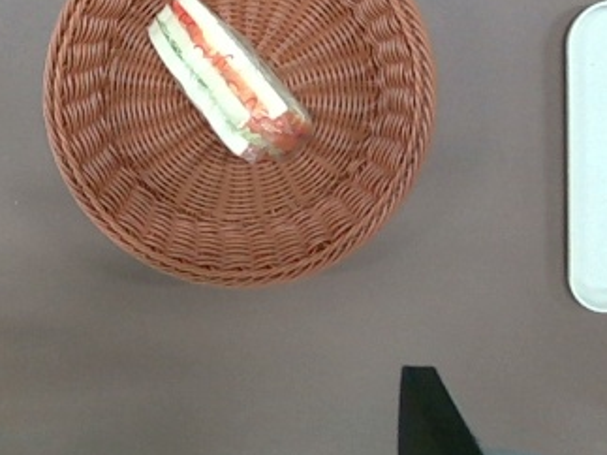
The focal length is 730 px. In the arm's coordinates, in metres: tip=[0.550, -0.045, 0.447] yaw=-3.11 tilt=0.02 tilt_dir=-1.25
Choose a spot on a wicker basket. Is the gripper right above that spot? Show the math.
Wicker basket: pixel (109, 192)
Where the gripper would land: (227, 149)
Offset right in the image ≈ -0.096 m
Offset up in the image ≈ -0.047 m
Image right, in the arm's axes = (cos(yaw), sin(yaw)) = (cos(-3.11), sin(-3.11)) = (-1.000, -0.032)
Image up, in the arm's axes = (-sin(yaw), cos(yaw)) = (0.032, -1.000)
Move = offset right * image right + offset up * image up = -0.096 * (-1.000, -0.032) + (-0.047) * (0.032, -1.000) = (0.094, 0.050) m
Goal = tip + move = (0.550, -0.045) + (0.094, 0.050) = (0.644, 0.005) m
Distance to move = sqrt(0.094^2 + 0.050^2) = 0.106 m
Lined up (within 0.02 m)? 0.106 >= 0.02, so no
